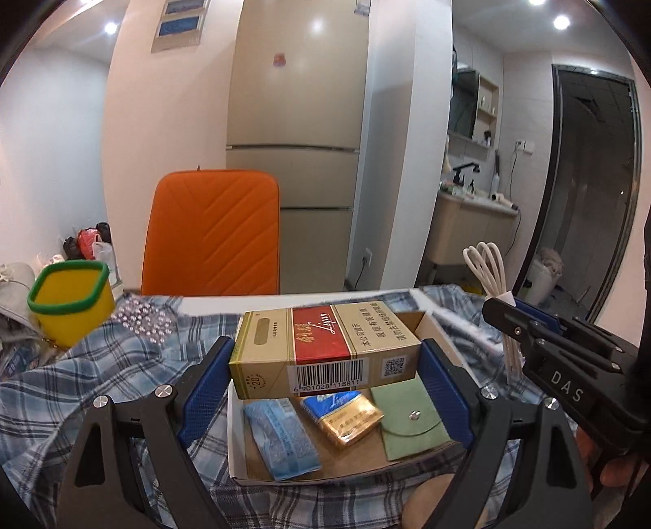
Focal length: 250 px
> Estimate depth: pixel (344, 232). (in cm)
It's 106.1 centimetres away.
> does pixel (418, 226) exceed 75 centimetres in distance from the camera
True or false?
true
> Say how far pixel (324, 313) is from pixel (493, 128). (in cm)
Around 222.2 centimetres, point to point.
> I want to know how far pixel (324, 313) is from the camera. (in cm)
Estimated at 14.1 centimetres.
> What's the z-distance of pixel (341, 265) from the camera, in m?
The camera is 1.135 metres from pixel (341, 265).
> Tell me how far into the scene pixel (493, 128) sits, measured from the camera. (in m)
Roughly 1.429 metres from the viewpoint.
